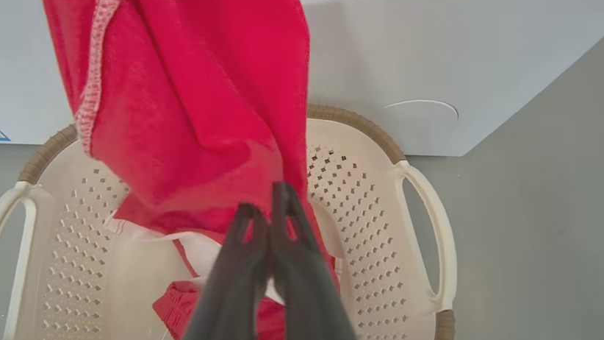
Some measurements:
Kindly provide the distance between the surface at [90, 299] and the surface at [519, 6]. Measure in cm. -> 37.6
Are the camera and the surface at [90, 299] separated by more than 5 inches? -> Yes.
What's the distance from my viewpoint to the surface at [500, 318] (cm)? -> 37.3
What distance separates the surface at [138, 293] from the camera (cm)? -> 32.1
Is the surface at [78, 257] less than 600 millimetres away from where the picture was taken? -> Yes.
